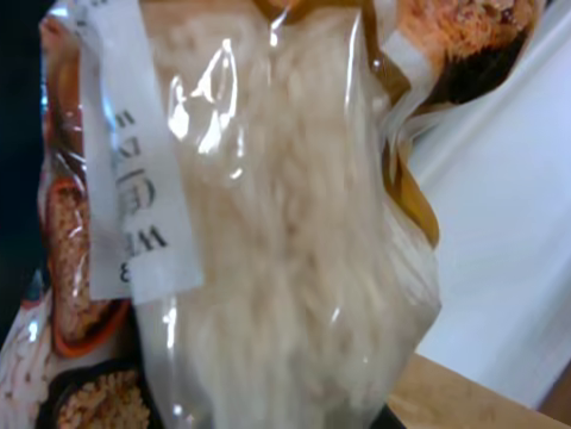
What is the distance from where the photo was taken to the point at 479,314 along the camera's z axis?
1.556 ft

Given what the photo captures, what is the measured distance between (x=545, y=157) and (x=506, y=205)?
0.307 ft

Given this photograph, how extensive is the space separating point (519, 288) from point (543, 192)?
13.4 cm

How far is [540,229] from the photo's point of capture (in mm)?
499

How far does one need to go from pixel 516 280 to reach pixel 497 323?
6.2 cm

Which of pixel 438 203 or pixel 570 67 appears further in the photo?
pixel 570 67

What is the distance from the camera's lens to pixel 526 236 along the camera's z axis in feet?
1.617

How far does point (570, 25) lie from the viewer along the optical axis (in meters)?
0.501

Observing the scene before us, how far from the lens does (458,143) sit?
0.456 m

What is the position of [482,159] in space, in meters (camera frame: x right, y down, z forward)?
(0.244, -0.069, 0.464)

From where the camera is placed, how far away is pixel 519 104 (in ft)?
1.573

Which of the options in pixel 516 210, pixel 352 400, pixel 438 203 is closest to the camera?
pixel 352 400

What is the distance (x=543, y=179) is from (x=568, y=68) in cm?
15.7

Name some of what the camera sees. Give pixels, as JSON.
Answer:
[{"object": "clear snack packet", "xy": [270, 215]}]

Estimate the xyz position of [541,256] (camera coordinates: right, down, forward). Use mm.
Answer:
(348, 57, 502)

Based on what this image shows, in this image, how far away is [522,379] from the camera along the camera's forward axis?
50.5 centimetres

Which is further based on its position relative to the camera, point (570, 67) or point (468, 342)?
point (570, 67)

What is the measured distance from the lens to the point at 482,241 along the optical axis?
469mm
